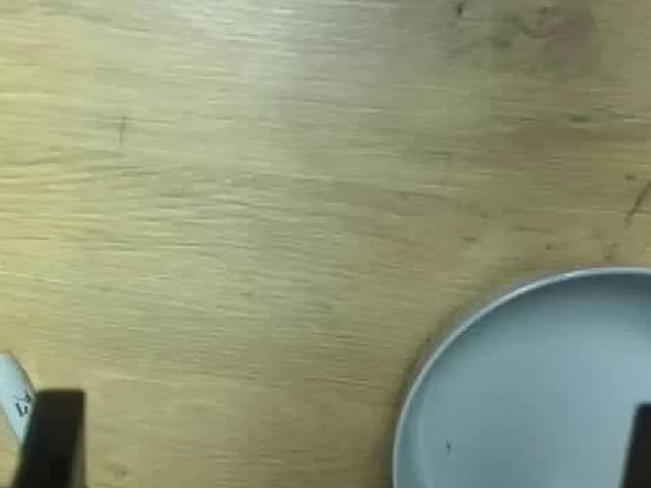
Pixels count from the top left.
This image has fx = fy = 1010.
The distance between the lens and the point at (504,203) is 49.5 cm.
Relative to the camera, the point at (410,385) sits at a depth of 50.0 cm.
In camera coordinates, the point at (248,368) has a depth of 50.7 cm.
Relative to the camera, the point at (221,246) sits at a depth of 49.7 cm.
